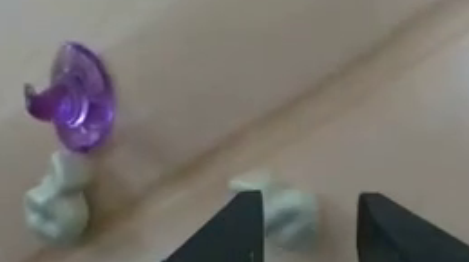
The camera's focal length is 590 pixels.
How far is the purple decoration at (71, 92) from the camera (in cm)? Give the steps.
Actual size ≈ 1.9 cm
Opposite edges: (51, 73), (110, 129)
Size in the image = √((110 − 51)² + (129 − 73)²) = 81 px
Distance = focal length × actual size / size in the image = 590 × 1.9 / 81 = 13.8 cm
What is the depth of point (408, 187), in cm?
12.3
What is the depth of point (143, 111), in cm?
13.2
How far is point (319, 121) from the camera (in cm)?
12.5
